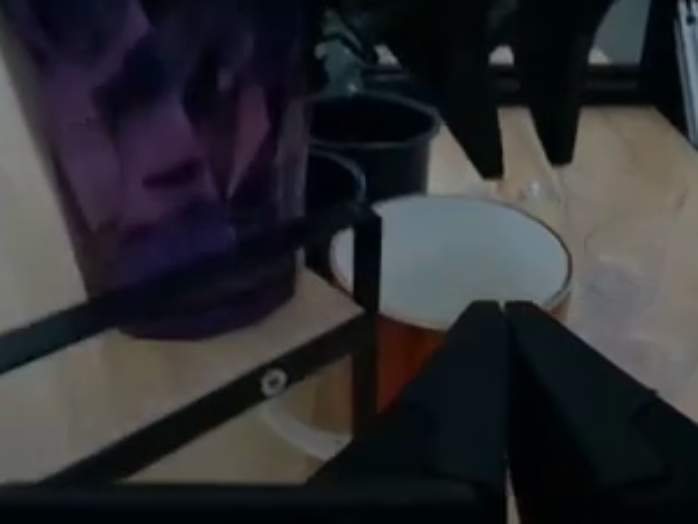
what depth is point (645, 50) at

About 72.5 cm.

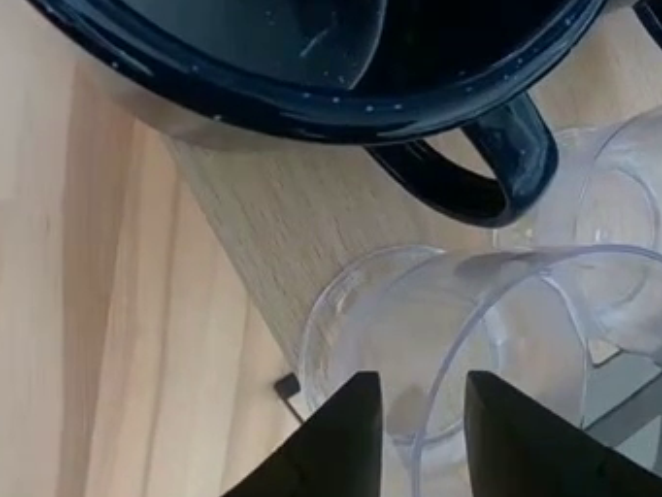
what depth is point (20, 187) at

About 28.6 cm.

